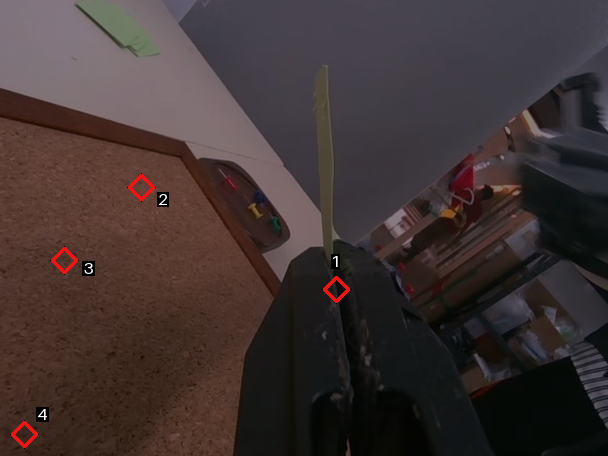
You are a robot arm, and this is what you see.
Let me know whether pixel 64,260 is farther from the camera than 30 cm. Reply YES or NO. NO
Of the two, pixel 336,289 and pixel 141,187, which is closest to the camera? Pixel 336,289
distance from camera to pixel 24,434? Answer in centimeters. 10.6 cm
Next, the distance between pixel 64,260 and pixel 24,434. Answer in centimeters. 6.5 cm
